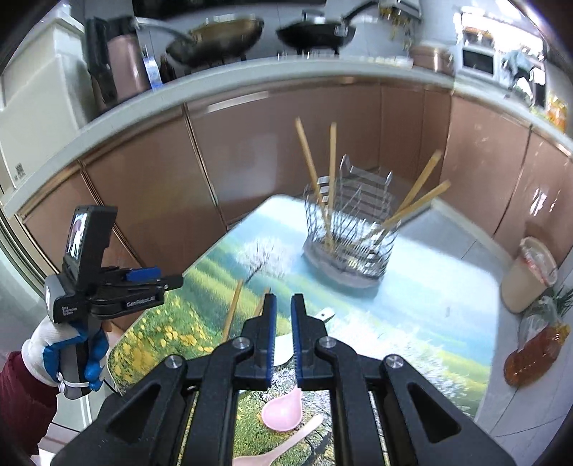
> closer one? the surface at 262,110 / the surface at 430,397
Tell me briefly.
the surface at 430,397
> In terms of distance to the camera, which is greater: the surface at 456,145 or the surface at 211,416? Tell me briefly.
the surface at 456,145
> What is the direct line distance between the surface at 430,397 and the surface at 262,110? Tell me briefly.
About 53.0 centimeters apart.
